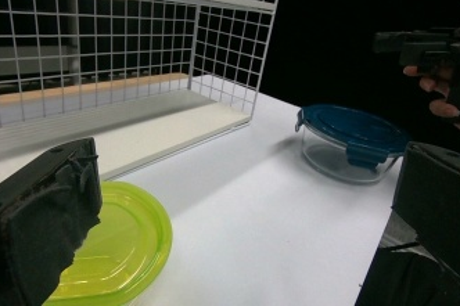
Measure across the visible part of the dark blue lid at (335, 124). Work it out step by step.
True size: about 13.5 cm
Opposite edges: (304, 107), (393, 156)
Size in the image = sqrt((393 - 304)^2 + (156 - 107)^2) = 102 px
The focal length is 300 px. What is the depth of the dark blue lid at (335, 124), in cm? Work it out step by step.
Depth = focal length * true size / size in the image = 300 * 13.5 / 102 = 39.7 cm
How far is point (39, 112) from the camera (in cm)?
43.5
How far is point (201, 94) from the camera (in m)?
0.588
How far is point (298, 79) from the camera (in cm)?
133.3
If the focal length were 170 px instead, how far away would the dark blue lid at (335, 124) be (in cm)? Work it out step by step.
Depth = focal length * true size / size in the image = 170 * 13.5 / 102 = 22.5 cm
